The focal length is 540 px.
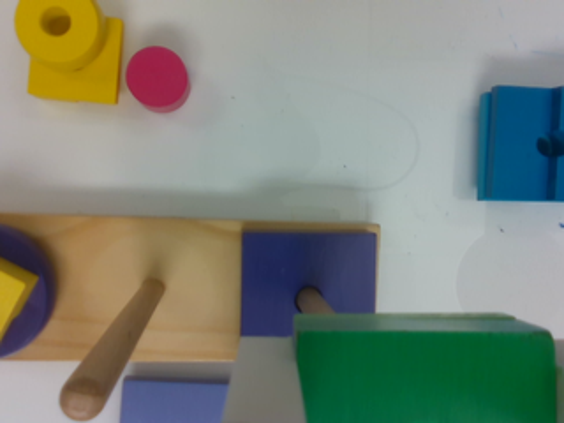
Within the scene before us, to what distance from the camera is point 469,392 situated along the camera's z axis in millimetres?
114

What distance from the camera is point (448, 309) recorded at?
1.187 feet

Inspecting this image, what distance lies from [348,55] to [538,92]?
11.8cm

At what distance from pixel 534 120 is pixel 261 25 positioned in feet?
0.586

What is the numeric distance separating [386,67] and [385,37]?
19mm

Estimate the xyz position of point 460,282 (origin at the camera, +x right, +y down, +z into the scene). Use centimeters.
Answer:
(11.8, 4.8, 36.2)

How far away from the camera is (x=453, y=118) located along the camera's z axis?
356 mm

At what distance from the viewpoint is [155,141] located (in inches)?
13.35

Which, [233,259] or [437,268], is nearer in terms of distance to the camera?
[233,259]

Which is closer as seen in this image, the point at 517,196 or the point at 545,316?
the point at 517,196

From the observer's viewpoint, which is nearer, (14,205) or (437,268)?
(14,205)

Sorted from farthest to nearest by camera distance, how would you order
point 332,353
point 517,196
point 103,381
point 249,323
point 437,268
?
point 437,268
point 517,196
point 249,323
point 103,381
point 332,353

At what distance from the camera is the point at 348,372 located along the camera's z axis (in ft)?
0.372

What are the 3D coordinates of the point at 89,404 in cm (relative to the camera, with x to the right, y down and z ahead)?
(-5.9, 5.9, 16.5)

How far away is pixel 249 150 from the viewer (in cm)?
34.5

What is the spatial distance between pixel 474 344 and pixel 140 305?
190 mm

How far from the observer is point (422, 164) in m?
0.355

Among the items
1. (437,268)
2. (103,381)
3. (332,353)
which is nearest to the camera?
(332,353)

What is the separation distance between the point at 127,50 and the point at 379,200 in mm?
184

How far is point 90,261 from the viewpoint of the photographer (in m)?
0.319

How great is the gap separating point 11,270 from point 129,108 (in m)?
0.118

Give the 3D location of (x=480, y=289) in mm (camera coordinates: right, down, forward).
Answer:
(131, 53, 363)

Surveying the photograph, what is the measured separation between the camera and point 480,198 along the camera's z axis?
0.344 m
